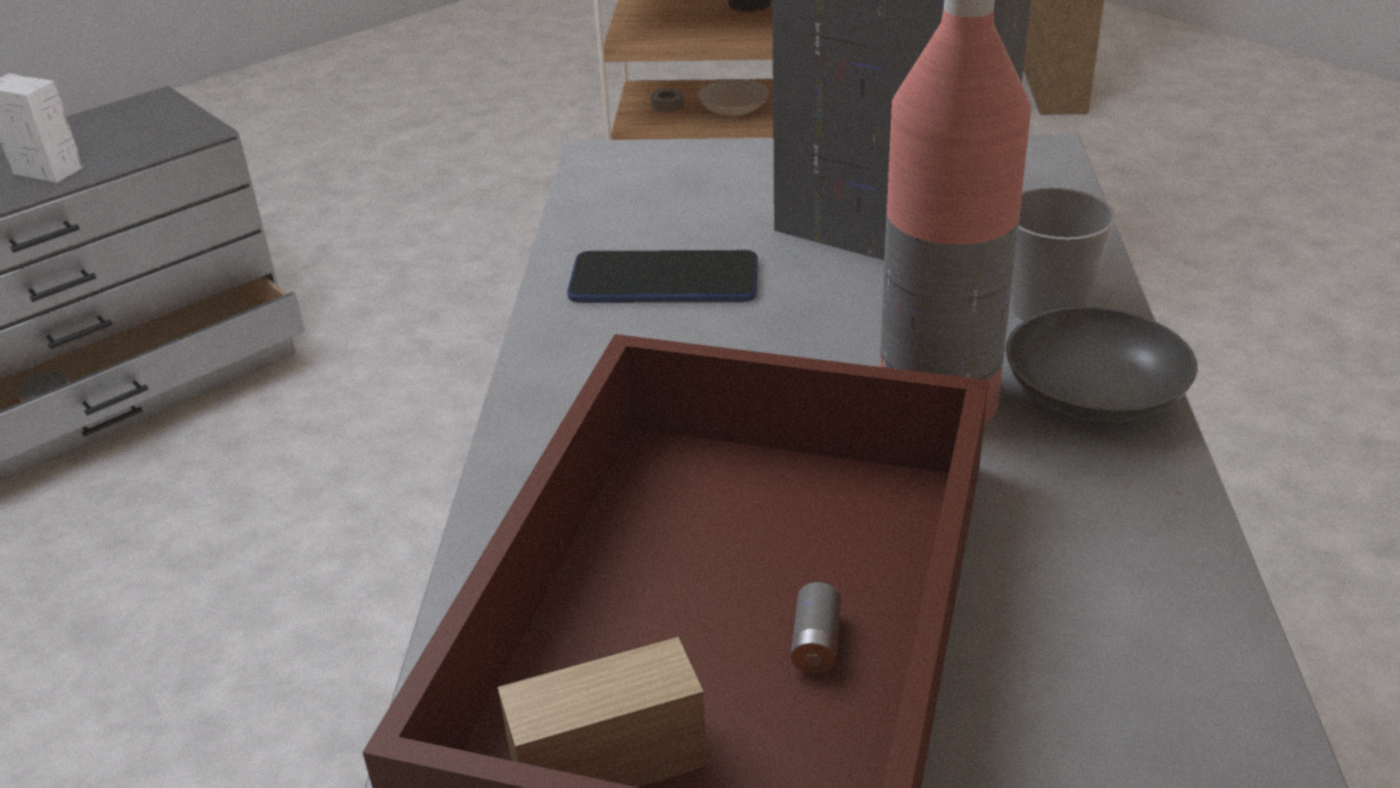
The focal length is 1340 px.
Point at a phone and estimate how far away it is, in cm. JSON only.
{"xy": [664, 276], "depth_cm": 113.9}
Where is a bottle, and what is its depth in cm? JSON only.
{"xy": [954, 203], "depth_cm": 85.4}
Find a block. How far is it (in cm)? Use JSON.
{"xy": [611, 717], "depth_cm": 68.0}
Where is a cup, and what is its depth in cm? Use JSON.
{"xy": [1058, 260], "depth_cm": 102.2}
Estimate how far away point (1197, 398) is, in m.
2.405
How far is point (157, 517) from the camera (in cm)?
224.8
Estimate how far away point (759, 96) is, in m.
2.339
